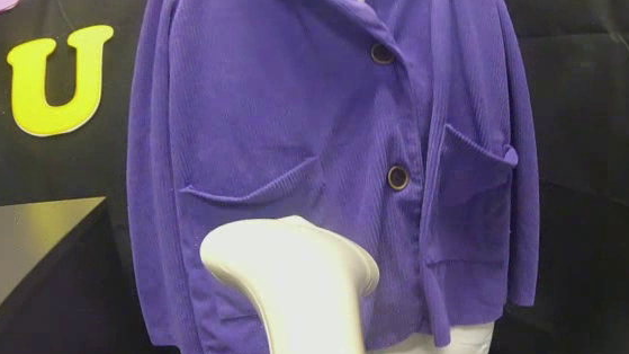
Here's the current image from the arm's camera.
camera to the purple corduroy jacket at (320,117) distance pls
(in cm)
32.1 cm
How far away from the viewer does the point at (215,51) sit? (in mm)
294 mm
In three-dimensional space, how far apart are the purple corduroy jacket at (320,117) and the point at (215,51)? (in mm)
114 mm
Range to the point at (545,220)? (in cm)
70.8 cm
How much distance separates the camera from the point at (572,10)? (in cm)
56.5 cm
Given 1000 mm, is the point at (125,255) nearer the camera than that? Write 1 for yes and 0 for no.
1
